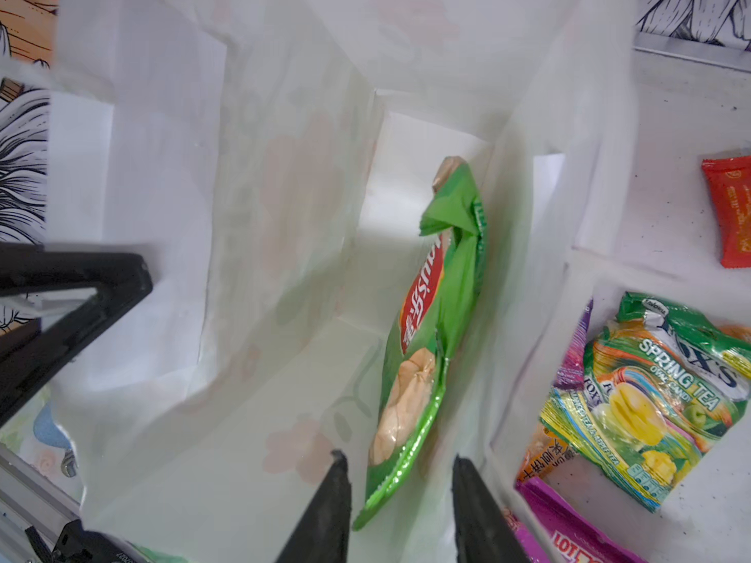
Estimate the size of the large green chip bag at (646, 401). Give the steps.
Real span ≈ 15.4 cm
Edges: (596, 463), (711, 323)
Span in the image = √((711 - 596)² + (463 - 323)²) = 181 px
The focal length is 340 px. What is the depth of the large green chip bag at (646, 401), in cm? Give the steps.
Distance from the camera = focal length · real span / span in the image = 340 · 15.4 / 181 = 28.9 cm
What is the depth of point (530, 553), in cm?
27.4
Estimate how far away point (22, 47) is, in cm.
39.6
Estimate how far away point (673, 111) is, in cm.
37.1
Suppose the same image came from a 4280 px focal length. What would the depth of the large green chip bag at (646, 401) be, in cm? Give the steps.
Distance from the camera = focal length · real span / span in the image = 4280 · 15.4 / 181 = 364.2 cm
